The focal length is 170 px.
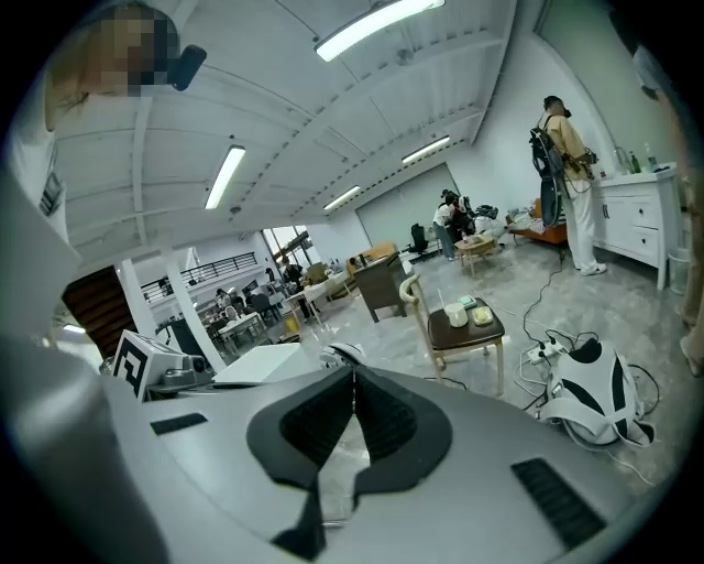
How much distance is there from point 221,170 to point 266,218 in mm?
2507

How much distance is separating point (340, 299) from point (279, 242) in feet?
7.73

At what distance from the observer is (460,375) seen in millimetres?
872

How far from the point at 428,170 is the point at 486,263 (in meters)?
3.23

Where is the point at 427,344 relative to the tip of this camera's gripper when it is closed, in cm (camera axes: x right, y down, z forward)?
(32.8, 21.5, 56.6)

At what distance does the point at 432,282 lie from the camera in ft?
8.92

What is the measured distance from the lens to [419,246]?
4816 millimetres

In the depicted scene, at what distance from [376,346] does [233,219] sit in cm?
379.5

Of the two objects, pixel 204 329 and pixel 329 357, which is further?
pixel 204 329

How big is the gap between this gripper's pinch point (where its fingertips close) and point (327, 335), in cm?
257.1

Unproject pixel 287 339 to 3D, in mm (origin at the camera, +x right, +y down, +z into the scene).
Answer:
(-1273, 1088, 2979)

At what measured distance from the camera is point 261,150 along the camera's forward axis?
5.953ft

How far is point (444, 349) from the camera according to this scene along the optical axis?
25.73 inches

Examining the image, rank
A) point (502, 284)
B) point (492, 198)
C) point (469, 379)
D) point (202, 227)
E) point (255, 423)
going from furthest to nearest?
point (492, 198), point (202, 227), point (502, 284), point (469, 379), point (255, 423)

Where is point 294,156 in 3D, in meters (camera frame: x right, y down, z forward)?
(-0.880, -1.854, 2.031)

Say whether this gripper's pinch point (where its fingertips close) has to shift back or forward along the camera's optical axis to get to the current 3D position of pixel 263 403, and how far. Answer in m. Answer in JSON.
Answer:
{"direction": "back", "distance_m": 0.054}

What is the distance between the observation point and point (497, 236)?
2510mm

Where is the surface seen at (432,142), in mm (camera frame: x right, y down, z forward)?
(1683, -3002, 2740)

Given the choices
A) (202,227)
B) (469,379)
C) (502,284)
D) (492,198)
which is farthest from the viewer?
(492,198)

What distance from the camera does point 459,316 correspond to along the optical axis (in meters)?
0.69

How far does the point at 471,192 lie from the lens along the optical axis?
3.67 m

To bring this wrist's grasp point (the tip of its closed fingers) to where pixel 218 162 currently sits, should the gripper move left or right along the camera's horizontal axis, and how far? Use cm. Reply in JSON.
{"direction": "left", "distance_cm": 180.7}

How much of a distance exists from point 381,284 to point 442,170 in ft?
13.70

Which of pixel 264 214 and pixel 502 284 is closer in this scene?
pixel 502 284

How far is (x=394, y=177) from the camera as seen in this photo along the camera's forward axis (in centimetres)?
425.5

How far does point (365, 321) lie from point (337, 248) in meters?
2.73

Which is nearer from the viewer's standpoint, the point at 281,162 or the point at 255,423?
the point at 255,423
